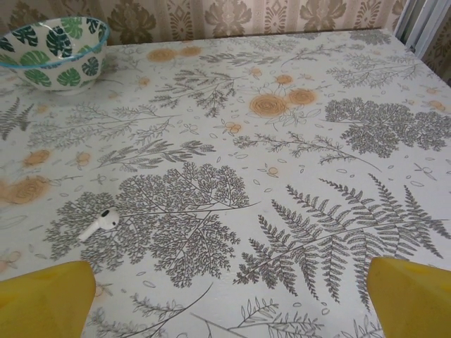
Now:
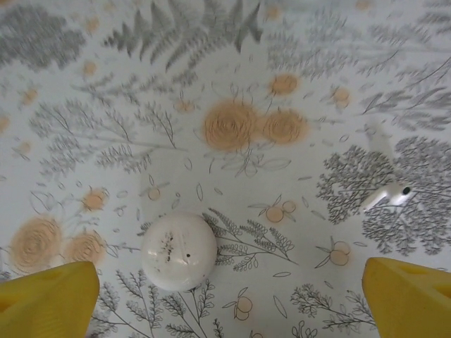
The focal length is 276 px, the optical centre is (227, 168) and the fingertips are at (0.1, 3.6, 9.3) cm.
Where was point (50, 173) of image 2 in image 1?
out of view
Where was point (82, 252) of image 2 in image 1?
out of view
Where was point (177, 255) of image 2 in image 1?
out of view
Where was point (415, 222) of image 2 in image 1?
[125, 240]
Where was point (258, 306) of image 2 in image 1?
out of view
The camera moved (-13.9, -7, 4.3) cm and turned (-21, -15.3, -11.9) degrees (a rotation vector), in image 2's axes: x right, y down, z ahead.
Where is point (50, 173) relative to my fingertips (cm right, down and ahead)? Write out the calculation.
Same point in image 1: out of view, so can't triangulate
Depth ≈ 22.6 cm
Right of the camera ≈ -14.7 cm
Down from the camera ≈ 0.4 cm
From the fingertips = (right, down, depth) - fingertips = (-14.7, 0.4, 22.6) - (0.1, 3.6, 9.3) = (-14.8, -3.2, 13.3) cm
Is that point where the fingertips would close? no
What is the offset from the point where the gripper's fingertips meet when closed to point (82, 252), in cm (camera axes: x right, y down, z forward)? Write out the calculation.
Same point in image 1: out of view, so can't triangulate
Depth ≈ 19.8 cm
Right of the camera ≈ -10.6 cm
Down from the camera ≈ 6.1 cm
From the fingertips = (right, down, depth) - fingertips = (-10.6, 6.1, 19.8) - (0.1, 3.6, 9.3) = (-10.7, 2.5, 10.5) cm
Is that point where the fingertips would close? no
